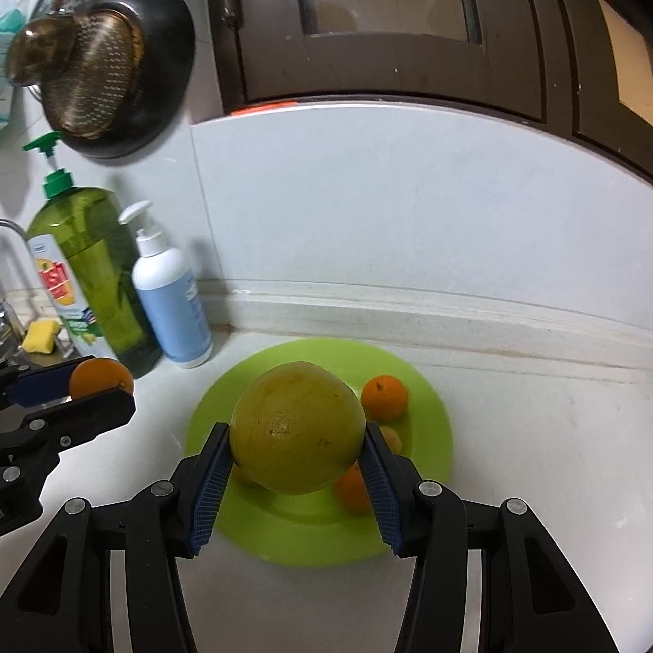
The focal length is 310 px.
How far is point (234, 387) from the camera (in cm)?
29.3
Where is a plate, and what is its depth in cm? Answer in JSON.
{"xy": [309, 529], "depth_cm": 19.1}
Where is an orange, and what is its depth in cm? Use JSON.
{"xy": [384, 398], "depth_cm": 23.9}
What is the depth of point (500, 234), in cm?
23.8
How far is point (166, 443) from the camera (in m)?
0.267
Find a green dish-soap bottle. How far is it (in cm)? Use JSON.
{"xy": [85, 254], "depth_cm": 23.4}
